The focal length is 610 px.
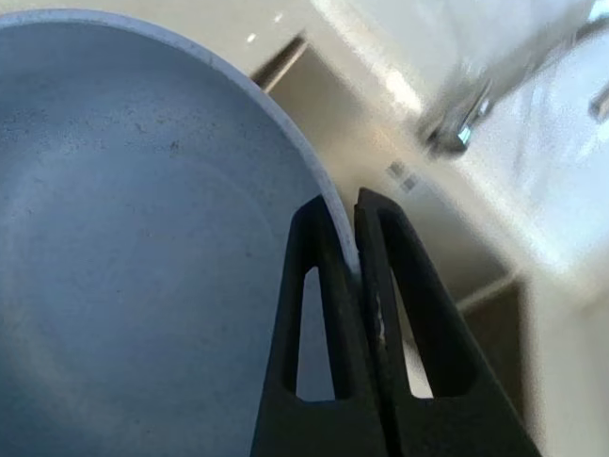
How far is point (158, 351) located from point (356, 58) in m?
0.89

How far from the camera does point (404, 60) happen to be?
3.200 feet

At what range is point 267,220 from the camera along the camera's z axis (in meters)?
0.17

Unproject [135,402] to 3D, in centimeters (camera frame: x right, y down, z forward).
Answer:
(-5.0, 5.2, 18.1)

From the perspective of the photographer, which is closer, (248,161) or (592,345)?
(248,161)

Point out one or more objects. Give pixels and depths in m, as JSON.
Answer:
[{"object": "blue-grey bowl", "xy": [32, 292], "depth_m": 0.183}]

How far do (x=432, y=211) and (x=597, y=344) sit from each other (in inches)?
13.39

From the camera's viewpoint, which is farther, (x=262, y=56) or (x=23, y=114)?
(x=262, y=56)

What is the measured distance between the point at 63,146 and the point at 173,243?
0.04m

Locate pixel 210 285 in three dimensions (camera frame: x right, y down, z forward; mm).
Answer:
(-28, 17, 179)

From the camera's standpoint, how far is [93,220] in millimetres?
181

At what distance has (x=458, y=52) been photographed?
3.068 ft

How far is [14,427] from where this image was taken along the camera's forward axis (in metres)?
0.17

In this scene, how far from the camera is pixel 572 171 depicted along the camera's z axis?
96.8 centimetres

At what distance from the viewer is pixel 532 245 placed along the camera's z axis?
3.445ft

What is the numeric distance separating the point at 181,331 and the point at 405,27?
857 millimetres

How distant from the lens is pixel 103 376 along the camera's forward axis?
183mm

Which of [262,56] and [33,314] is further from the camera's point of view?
[262,56]
